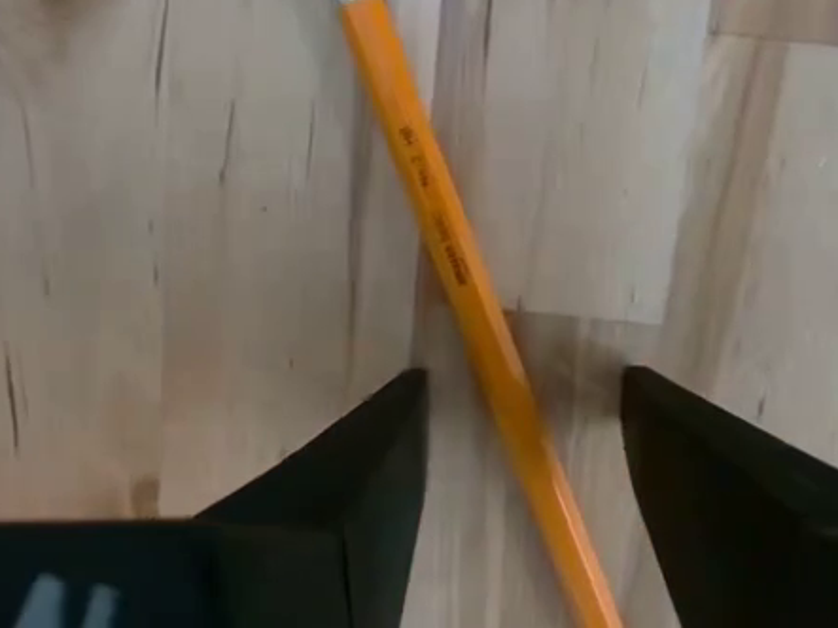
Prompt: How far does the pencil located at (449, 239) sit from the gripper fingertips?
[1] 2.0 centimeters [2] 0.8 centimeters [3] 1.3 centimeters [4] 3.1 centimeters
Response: 4

